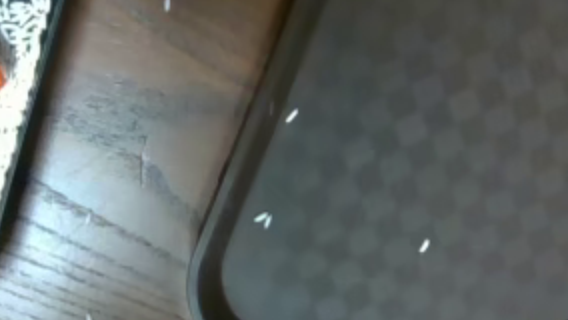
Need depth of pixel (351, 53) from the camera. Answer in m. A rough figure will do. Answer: approximately 0.27 m
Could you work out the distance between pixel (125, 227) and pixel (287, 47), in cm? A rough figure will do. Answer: approximately 10 cm
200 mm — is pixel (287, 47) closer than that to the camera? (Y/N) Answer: N
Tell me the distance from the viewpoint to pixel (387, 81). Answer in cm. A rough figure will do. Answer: approximately 28 cm
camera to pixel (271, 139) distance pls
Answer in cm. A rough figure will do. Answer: approximately 27 cm
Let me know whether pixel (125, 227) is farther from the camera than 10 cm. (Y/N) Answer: Y
